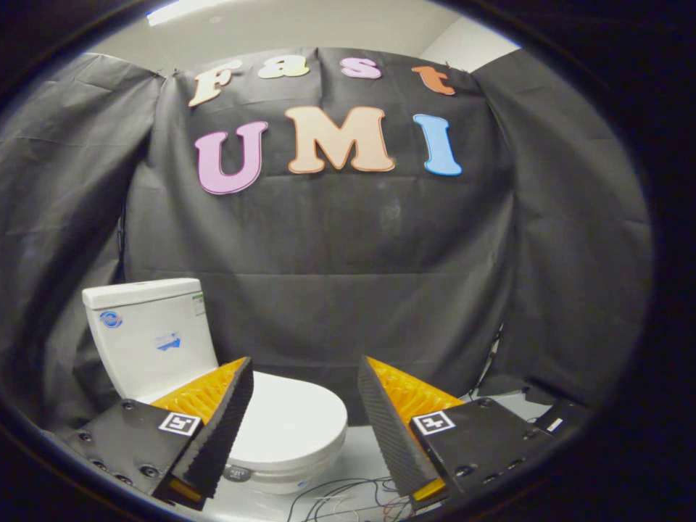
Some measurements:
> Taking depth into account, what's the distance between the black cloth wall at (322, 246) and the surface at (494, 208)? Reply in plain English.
Measured in 3D, the distance from the black cloth wall at (322, 246) to the surface at (494, 208) is 0.687 m.
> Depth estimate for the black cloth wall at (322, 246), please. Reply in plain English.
By my estimate, the black cloth wall at (322, 246) is 0.747 m from the camera.
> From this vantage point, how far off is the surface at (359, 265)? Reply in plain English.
In camera coordinates, the surface at (359, 265) has a depth of 0.762 m.
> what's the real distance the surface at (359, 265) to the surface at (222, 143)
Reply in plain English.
The surface at (359, 265) and the surface at (222, 143) sit about 0.720 m from each other.
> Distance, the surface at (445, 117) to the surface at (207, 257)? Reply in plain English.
The surface at (445, 117) and the surface at (207, 257) sit about 1.094 m from each other.
